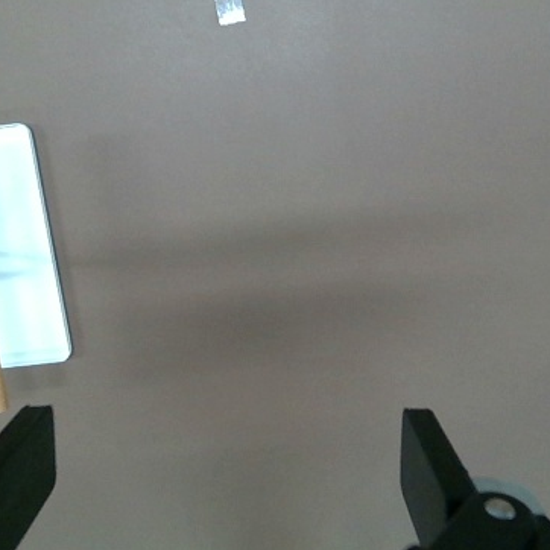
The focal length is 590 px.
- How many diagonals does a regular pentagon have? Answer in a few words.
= Five diagonals
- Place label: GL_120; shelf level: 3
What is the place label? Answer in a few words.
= GL_120
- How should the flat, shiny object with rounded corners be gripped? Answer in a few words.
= Gently, by its edges
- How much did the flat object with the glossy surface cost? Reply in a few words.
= Can't tell from the photo
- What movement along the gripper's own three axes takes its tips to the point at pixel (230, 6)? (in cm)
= left: 2.5, up: 20.3, forward: 39.2
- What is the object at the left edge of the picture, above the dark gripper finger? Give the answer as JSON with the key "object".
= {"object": "flat glossy rectangular item with rounded corners, possibly a phone"}
